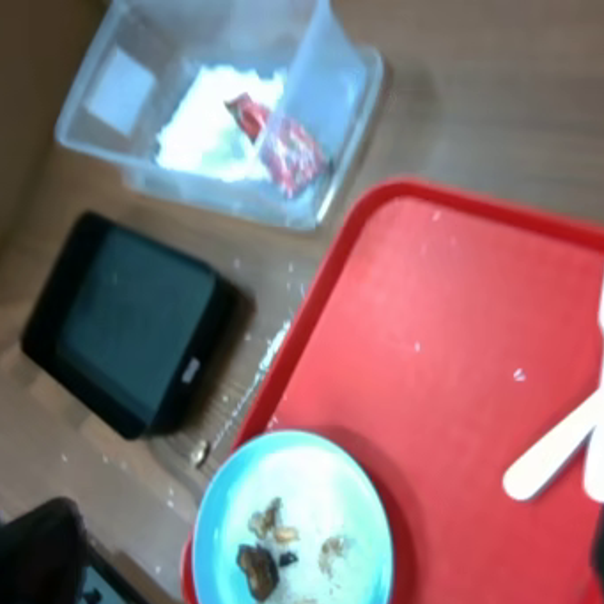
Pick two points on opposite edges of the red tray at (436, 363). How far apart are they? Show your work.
True span ≈ 28.4 cm
Opposite edges: (395, 579), (568, 219)
Span in pixels = √((568 − 395)² + (579 − 219)²) = 399 px
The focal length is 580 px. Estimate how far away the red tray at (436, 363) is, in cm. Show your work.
Depth = focal length × true span / span in pixels = 580 × 28.4 / 399 = 41.3 cm
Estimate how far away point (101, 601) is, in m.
0.520
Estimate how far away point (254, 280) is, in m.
0.558
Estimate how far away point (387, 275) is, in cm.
48.1
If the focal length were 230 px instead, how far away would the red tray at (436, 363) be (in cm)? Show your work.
Depth = focal length × true span / span in pixels = 230 × 28.4 / 399 = 16.4 cm
